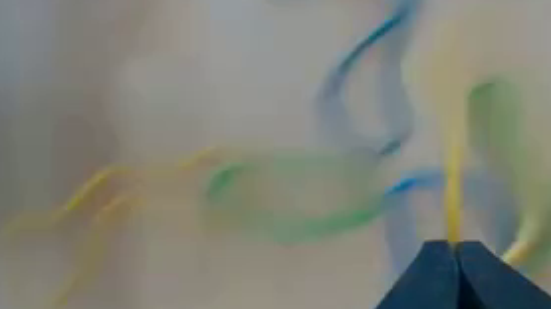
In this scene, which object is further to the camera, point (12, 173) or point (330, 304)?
point (12, 173)

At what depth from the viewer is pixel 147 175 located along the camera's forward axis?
317 mm

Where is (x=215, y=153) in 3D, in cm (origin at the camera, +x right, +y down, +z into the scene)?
(-2.7, 0.0, 30.3)

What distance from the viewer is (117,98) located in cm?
32.8

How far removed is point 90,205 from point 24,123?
5.9cm

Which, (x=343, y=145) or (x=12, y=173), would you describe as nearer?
(x=343, y=145)

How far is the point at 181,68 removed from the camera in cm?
31.4

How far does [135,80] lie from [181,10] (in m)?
0.04

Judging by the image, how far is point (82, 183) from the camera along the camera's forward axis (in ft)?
1.09

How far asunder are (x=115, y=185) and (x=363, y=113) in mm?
128

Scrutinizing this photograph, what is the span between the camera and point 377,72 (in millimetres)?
273

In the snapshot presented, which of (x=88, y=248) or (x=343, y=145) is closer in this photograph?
(x=343, y=145)

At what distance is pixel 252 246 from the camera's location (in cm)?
29.1

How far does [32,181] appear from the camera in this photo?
345 millimetres

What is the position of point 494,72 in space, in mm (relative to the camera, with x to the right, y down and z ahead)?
(89, -34, 252)

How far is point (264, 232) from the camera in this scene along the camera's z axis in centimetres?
28.9

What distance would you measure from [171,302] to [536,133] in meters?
0.18

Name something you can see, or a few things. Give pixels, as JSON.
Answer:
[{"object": "thin floppy yellow rubber band", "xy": [452, 185]}]
